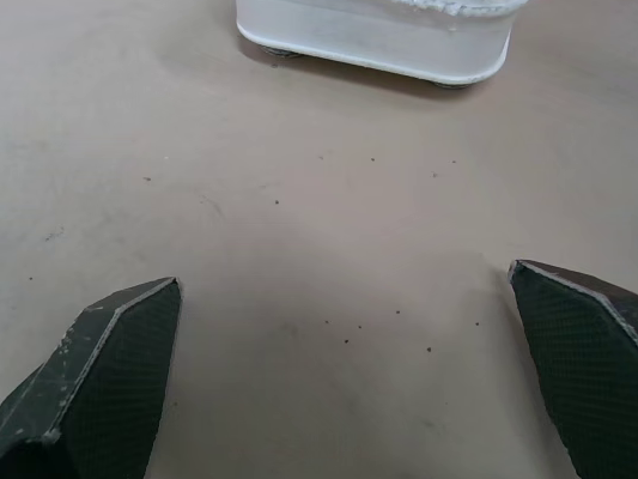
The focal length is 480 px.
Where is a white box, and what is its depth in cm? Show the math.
Position in the image: (382, 17)
Edges: (238, 30), (510, 30)
Span in the image = 510 − 238 = 272 px
Physical span ≈ 7.8 cm
Distance = focal length × physical span / span in the image = 480 × 7.8 / 272 = 13.8 cm
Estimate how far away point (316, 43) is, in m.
0.138
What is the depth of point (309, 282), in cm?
10.9
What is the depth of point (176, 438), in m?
0.089
